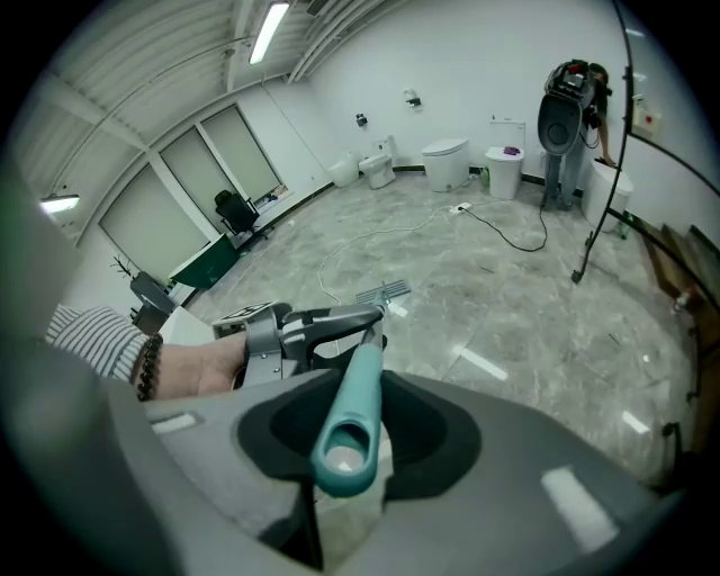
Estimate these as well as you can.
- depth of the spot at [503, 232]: 1.01 metres
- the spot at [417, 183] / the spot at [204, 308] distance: 3.61 metres
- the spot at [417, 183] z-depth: 2.05 metres
